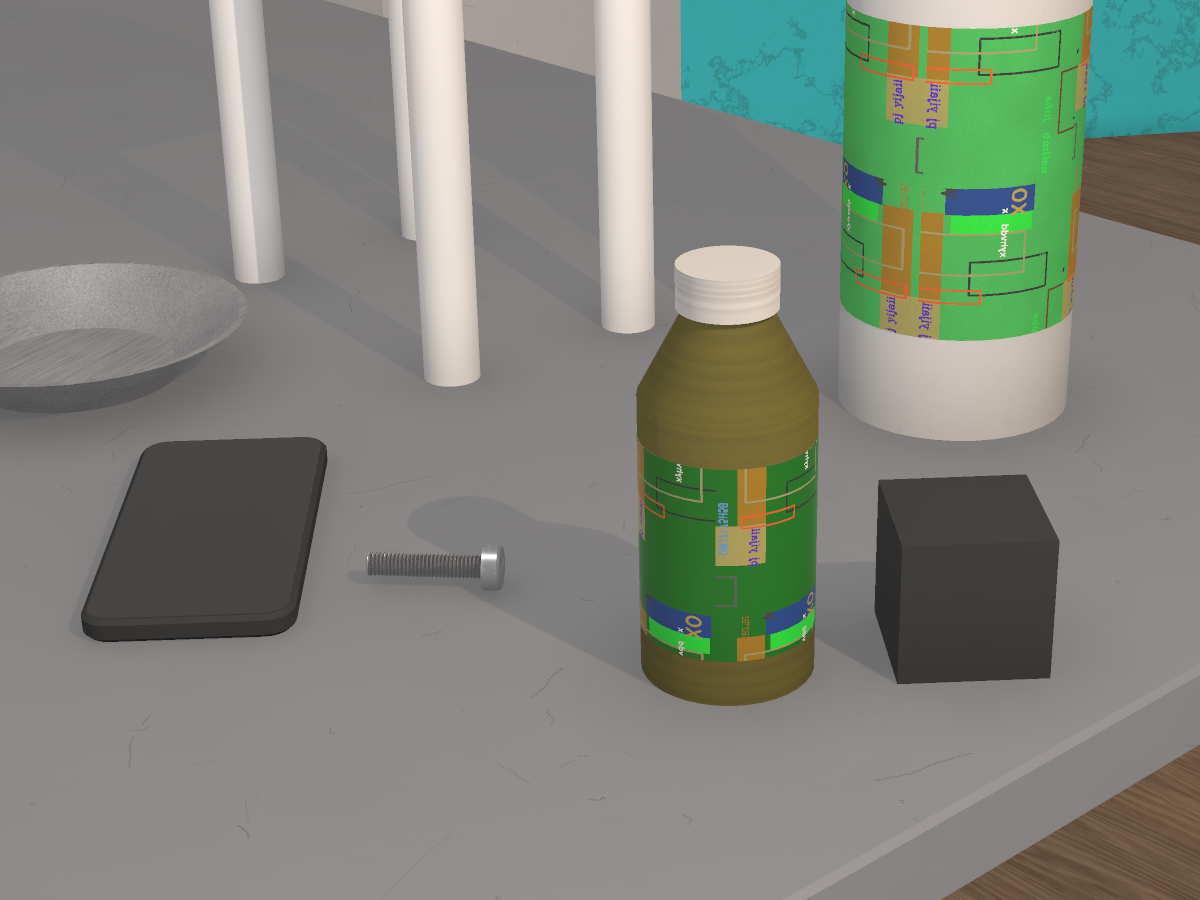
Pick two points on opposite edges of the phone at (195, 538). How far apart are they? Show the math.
Real size ≈ 6.8 cm
Edges: (108, 542), (312, 535)
Apparent size = sqrt((312 - 108)^2 + (542 - 535)^2) = 204 px
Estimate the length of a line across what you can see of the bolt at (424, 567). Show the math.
Real size ≈ 4.6 cm
Edges: (366, 567), (504, 567)
Apparent size = 504 - 366 = 138 px
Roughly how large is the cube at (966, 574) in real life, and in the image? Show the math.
Real size ≈ 6.3 cm
Edges: (963, 477), (970, 680)
Apparent size = sqrt((970 - 963)^2 + (680 - 477)^2) = 203 px
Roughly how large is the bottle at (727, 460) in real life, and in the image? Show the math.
Real size ≈ 13.5 cm
Edges: (727, 246), (727, 705)
Apparent size = 705 - 246 = 459 px
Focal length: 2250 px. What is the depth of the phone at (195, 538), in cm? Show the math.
Depth = focal length * real size / apparent size = 2250 * 6.8 / 204 = 75.0 cm
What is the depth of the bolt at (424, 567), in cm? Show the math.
Depth = focal length * real size / apparent size = 2250 * 4.6 / 138 = 75.0 cm
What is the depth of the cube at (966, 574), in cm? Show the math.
Depth = focal length * real size / apparent size = 2250 * 6.3 / 203 = 69.8 cm
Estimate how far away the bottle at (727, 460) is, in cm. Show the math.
Depth = focal length * real size / apparent size = 2250 * 13.5 / 459 = 66.2 cm
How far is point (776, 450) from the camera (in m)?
0.64
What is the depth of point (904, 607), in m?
0.67
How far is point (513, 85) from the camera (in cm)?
131.1
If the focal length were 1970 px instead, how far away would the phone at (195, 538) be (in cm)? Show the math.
Depth = focal length * real size / apparent size = 1970 * 6.8 / 204 = 65.7 cm
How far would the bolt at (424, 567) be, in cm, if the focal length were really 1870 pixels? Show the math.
Depth = focal length * real size / apparent size = 1870 * 4.6 / 138 = 62.3 cm
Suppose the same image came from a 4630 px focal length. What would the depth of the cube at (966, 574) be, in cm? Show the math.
Depth = focal length * real size / apparent size = 4630 * 6.3 / 203 = 143.7 cm
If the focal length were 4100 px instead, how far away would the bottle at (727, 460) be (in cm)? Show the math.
Depth = focal length * real size / apparent size = 4100 * 13.5 / 459 = 120.6 cm
